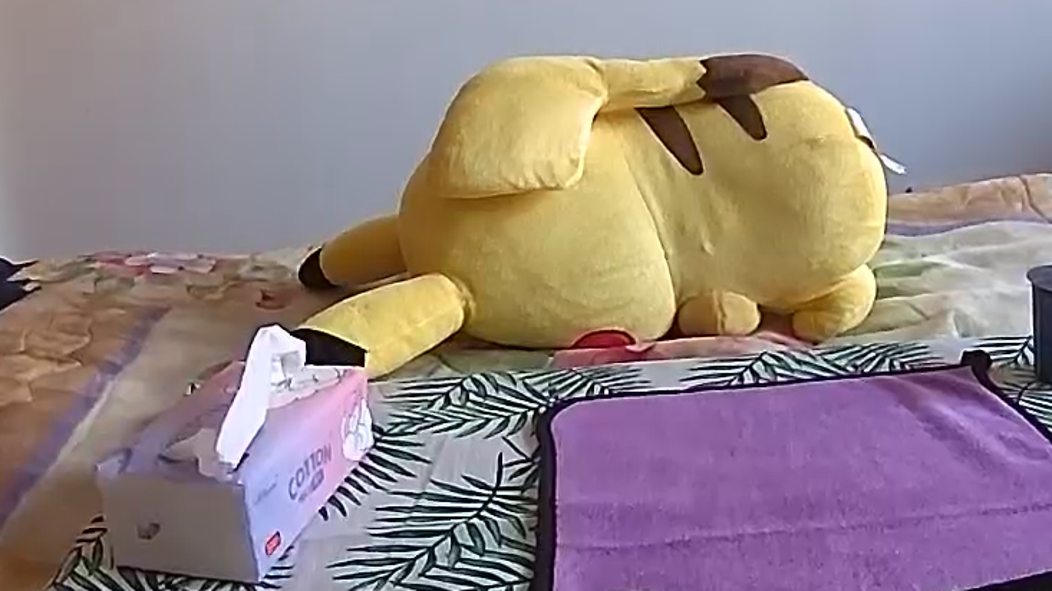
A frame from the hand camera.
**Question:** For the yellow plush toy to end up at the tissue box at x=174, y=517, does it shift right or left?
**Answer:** left

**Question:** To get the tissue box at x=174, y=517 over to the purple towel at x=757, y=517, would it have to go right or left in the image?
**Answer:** right

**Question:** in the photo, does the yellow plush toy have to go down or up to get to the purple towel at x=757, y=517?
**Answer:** down

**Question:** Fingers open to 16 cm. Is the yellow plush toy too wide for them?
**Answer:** yes

